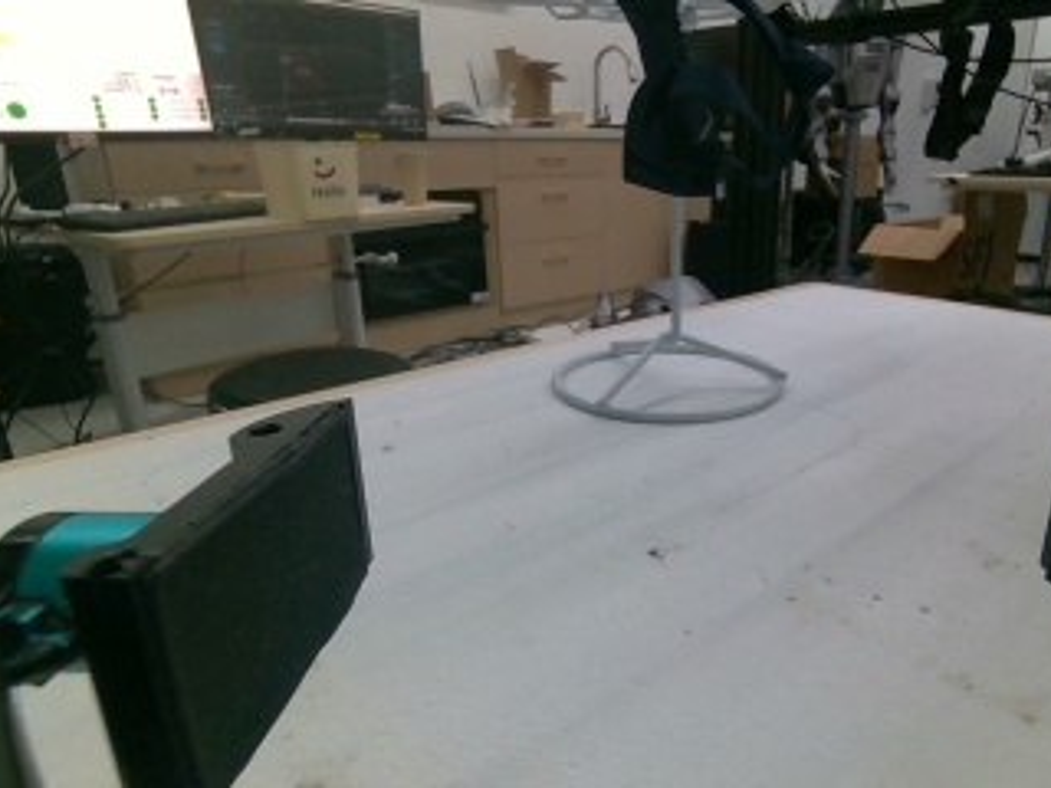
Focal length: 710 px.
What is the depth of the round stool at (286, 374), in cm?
111.8
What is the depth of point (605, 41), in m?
3.160
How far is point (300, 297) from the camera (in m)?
1.885
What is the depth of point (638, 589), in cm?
22.8
